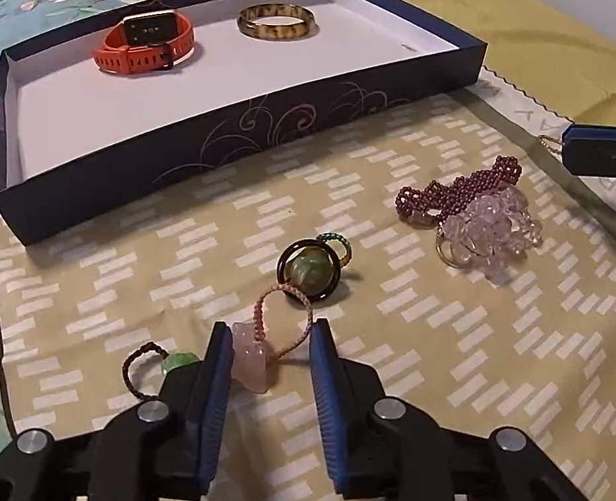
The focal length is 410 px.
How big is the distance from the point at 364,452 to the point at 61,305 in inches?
4.71

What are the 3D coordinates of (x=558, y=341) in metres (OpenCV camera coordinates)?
(0.100, 0.037, 0.136)

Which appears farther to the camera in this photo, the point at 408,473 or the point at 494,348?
the point at 494,348

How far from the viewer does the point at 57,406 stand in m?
0.107

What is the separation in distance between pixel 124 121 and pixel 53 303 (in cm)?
11.6

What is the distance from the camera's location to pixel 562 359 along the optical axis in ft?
0.430

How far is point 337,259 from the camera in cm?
14.1

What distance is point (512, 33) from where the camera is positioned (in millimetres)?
336

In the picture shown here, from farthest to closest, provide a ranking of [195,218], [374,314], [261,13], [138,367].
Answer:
1. [261,13]
2. [195,218]
3. [374,314]
4. [138,367]

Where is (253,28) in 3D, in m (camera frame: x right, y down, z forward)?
(-0.037, -0.163, 0.266)

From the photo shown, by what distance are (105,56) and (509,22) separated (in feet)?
1.329

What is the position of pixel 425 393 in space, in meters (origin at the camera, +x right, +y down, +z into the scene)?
(0.039, 0.047, 0.124)

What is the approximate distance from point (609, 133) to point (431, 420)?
171 mm

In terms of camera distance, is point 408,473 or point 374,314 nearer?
point 408,473

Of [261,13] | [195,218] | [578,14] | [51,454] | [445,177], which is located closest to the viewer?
[51,454]

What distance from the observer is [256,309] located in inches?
5.27

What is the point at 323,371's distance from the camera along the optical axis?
0.324ft

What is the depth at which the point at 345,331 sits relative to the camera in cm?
13.7

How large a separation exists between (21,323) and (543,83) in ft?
1.232

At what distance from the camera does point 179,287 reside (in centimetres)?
14.2

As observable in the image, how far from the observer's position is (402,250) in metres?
0.160

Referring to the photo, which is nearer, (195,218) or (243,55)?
(195,218)

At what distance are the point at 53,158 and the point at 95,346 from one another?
0.117 m
